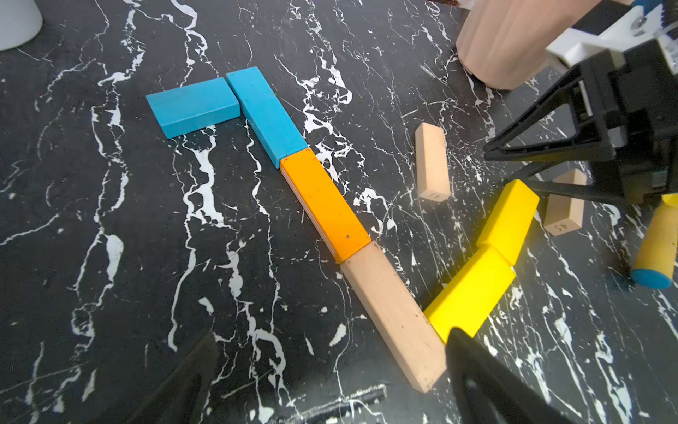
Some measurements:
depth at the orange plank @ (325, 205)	7.0 in
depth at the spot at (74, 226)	5.8 in
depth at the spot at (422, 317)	6.4 in
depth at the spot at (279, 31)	10.4 in
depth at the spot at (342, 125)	9.2 in
